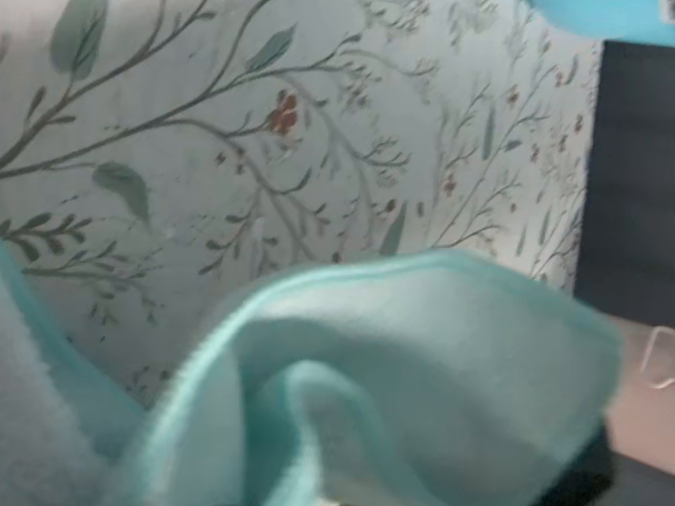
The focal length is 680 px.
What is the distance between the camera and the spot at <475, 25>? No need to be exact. 0.35 meters
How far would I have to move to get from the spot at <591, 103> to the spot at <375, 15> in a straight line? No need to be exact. 0.33 meters
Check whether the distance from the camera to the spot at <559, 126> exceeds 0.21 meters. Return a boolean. True
